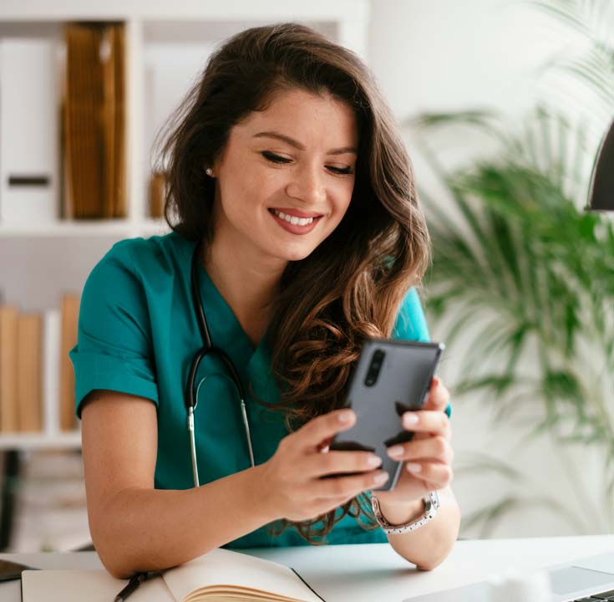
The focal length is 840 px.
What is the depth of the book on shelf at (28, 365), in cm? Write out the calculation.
Opposite edges: (30, 313), (30, 432)
Real span: about 31.0 cm
Span in pixels = 432 - 313 = 119 px
Depth = focal length * real span / span in pixels = 840 * 31.0 / 119 = 218.8 cm
